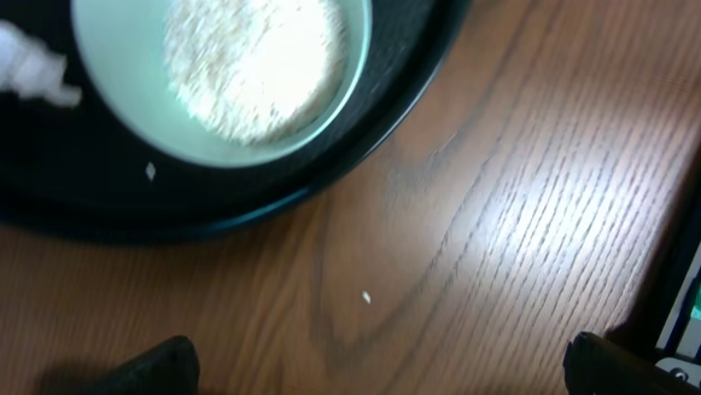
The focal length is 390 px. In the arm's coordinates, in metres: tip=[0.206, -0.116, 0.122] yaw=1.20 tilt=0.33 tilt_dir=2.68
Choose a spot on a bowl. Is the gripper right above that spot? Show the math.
Bowl: pixel (118, 24)
Spot straight below the gripper: (373, 245)
Error right in the picture: about -0.115 m
Error up in the picture: about 0.108 m
Picture right, in the arm's axes = (cos(yaw), sin(yaw)) = (cos(1.20), sin(1.20)) = (0.362, 0.932)
Picture up, in the arm's axes = (-sin(yaw), cos(yaw)) = (-0.932, 0.362)
Move = error right * picture right + error up * picture up = -0.115 * (0.362, 0.932) + 0.108 * (-0.932, 0.362) = (-0.142, -0.068) m
New position = tip + move = (0.206, -0.116) + (-0.142, -0.068) = (0.064, -0.184) m
Length of the move = sqrt((-0.142)^2 + (-0.068)^2) = 0.157 m
Lined up (within 0.02 m)? 0.157 >= 0.02, so no
